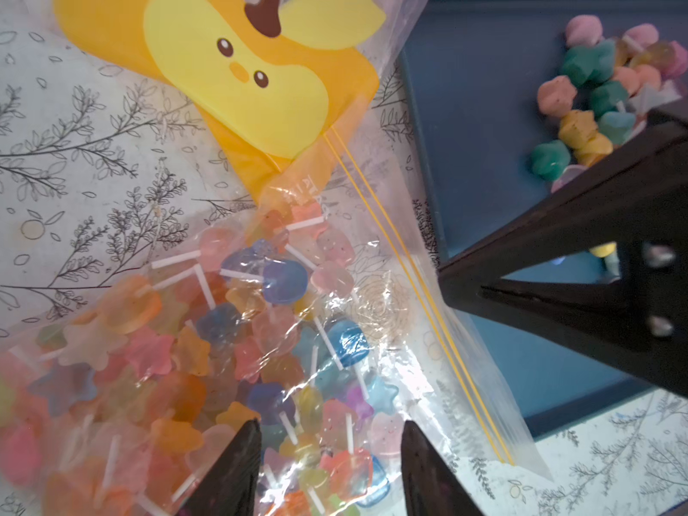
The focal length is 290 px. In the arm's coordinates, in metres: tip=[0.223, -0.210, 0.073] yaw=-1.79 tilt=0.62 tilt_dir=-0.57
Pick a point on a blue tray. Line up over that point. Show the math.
Blue tray: pixel (485, 49)
Spot straight below the gripper: (311, 388)
Offset right in the picture ≈ 0.114 m
Offset up in the picture ≈ 0.195 m
Picture right, in the arm's axes = (cos(yaw), sin(yaw)) = (cos(-1.79), sin(-1.79)) = (-0.217, -0.976)
Picture up, in the arm's axes = (-sin(yaw), cos(yaw)) = (0.976, -0.217)
Move = offset right × picture right + offset up × picture up = 0.114 × (-0.217, -0.976) + 0.195 × (0.976, -0.217) = (0.166, -0.154) m
Goal = tip + move = (0.223, -0.210) + (0.166, -0.154) = (0.389, -0.364) m
Length of the move = √(0.166² + (-0.154)²) = 0.226 m
Already lined up (within 0.02 m)? 0.226 ≥ 0.02, so no
